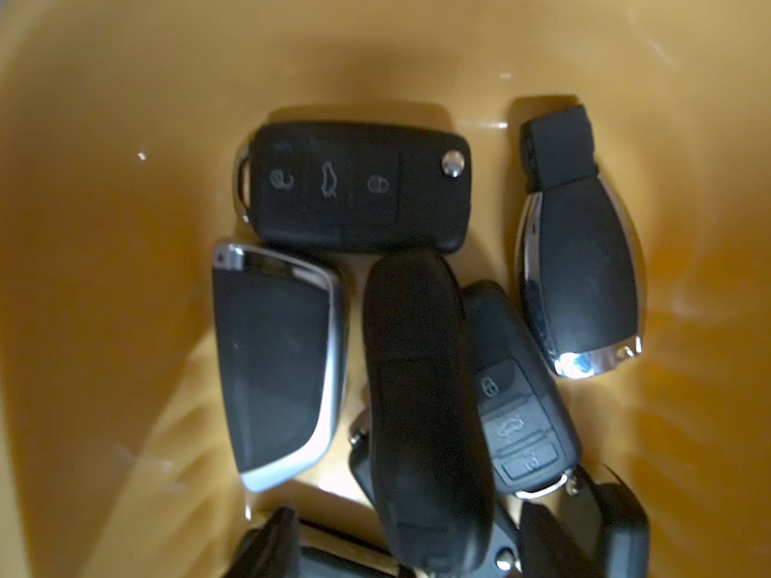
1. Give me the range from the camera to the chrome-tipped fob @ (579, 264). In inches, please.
That's 4.6 in.
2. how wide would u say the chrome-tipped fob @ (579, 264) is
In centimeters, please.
I'd put it at 3.4 cm.
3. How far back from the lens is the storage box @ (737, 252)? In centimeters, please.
I'd say 10.0 cm.
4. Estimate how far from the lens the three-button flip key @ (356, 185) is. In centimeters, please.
It's about 11.2 cm away.
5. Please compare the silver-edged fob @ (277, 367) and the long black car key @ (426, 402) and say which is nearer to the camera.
The long black car key is the nearer one.
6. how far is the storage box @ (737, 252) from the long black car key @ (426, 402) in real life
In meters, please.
roughly 0.087 m
